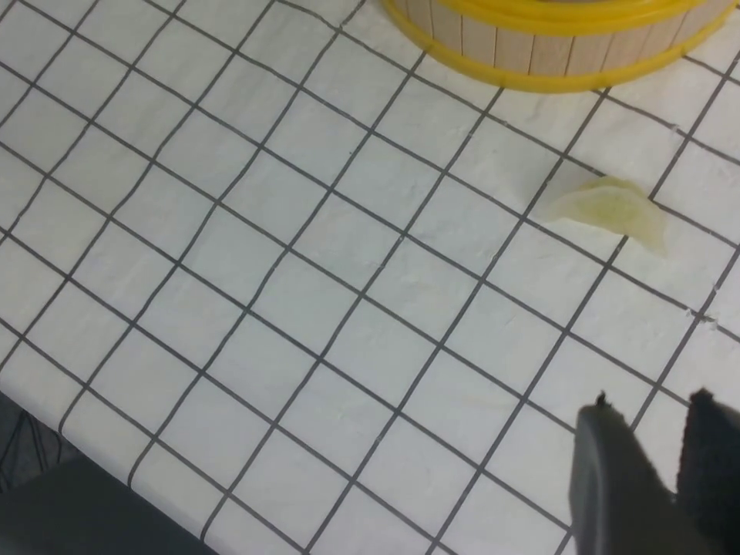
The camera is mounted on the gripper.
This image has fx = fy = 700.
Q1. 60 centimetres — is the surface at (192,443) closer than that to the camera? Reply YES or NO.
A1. YES.

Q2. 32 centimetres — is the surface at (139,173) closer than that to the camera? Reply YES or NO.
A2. NO.

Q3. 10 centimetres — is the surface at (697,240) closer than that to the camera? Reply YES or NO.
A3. NO.

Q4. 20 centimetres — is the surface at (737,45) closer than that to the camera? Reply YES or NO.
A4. NO.

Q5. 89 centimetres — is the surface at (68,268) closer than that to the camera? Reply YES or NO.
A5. YES.

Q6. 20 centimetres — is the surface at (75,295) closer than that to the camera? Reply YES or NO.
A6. NO.

